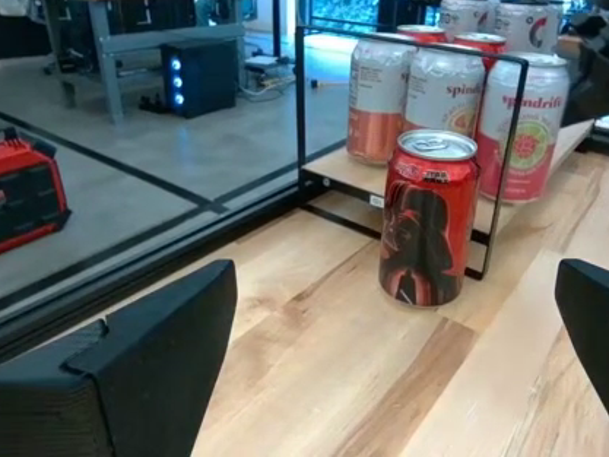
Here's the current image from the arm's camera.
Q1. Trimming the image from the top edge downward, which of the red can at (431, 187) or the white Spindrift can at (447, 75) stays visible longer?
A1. the red can

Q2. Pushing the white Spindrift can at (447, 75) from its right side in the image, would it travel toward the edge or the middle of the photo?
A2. the middle

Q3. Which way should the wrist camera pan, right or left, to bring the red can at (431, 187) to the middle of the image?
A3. right

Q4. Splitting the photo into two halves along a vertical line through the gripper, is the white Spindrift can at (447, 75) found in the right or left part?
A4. right

